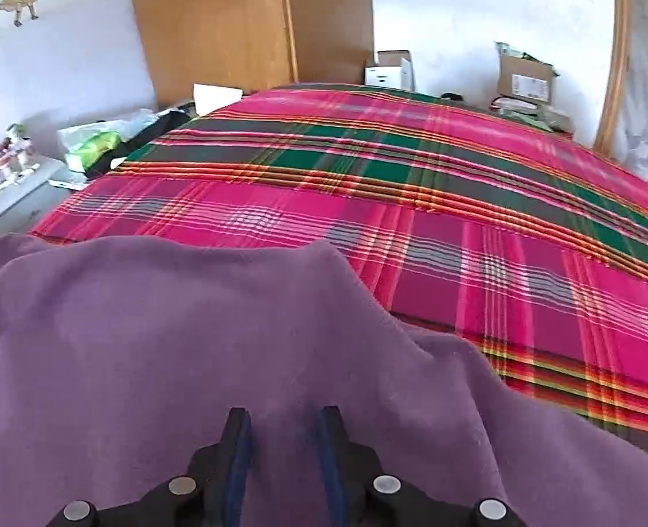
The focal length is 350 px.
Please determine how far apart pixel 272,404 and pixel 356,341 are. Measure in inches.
1.5 inches
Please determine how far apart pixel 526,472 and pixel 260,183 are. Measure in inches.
9.9 inches
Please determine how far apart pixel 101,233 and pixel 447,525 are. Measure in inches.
11.0 inches
